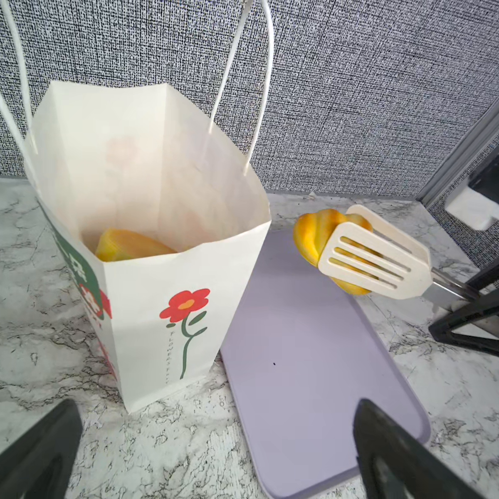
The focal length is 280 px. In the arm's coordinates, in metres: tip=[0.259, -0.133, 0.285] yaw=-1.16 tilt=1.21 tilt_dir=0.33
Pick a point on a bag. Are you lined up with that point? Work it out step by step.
Bag: pixel (131, 163)
Going straight down, the gripper lands at: (157, 485)
Error right in the picture ≈ -0.075 m
Error up in the picture ≈ 0.265 m
Picture right, in the arm's axes = (cos(yaw), sin(yaw)) = (cos(-1.16), sin(-1.16)) = (0.399, -0.917)
Picture up, in the arm's axes = (-sin(yaw), cos(yaw)) = (0.917, 0.399)
Move = error right × picture right + error up × picture up = -0.075 × (0.399, -0.917) + 0.265 × (0.917, 0.399) = (0.213, 0.175) m
Target = tip + move = (0.259, -0.133) + (0.213, 0.175) = (0.472, 0.042) m
Length of the move = √(0.213² + 0.175²) = 0.276 m
Lined up (within 0.02 m)? 0.276 ≥ 0.02, so no
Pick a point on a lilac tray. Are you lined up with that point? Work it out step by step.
Lilac tray: pixel (306, 357)
Going straight down, the gripper lands at: (157, 485)
Error right in the picture ≈ 0.200 m
Error up in the picture ≈ 0.143 m
Picture right, in the arm's axes = (cos(yaw), sin(yaw)) = (cos(-1.16), sin(-1.16)) = (0.399, -0.917)
Picture up, in the arm's axes = (-sin(yaw), cos(yaw)) = (0.917, 0.399)
Move = error right × picture right + error up × picture up = 0.200 × (0.399, -0.917) + 0.143 × (0.917, 0.399) = (0.211, -0.126) m
Target = tip + move = (0.259, -0.133) + (0.211, -0.126) = (0.470, -0.259) m
Length of the move = √(0.211² + (-0.126)²) = 0.246 m
Lined up (within 0.02 m)? 0.246 ≥ 0.02, so no
